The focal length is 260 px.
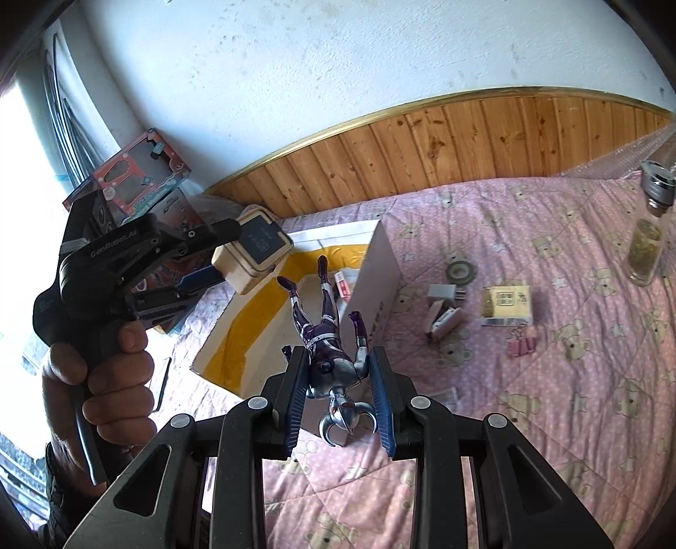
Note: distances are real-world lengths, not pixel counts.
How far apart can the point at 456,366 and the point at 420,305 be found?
0.404 ft

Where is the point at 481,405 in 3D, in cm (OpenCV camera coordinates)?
(16.8, 14.0, 24.9)

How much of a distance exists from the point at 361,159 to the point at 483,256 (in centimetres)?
41.3

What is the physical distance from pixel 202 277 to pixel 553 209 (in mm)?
604

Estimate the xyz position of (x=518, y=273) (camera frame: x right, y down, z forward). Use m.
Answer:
(0.286, -0.019, 0.340)

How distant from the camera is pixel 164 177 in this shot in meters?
0.765

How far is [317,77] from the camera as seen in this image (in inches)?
18.93

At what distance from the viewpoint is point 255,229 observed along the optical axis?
19.7 centimetres

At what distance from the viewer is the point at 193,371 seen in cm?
33.1

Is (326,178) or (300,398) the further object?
(326,178)

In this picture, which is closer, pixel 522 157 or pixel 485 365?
pixel 485 365

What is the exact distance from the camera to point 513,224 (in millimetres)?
409

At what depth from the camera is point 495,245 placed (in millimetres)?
396

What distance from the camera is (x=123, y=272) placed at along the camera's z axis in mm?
123

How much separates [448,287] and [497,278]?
0.288 feet

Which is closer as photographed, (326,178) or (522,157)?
(522,157)

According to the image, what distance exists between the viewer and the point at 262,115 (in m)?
0.605
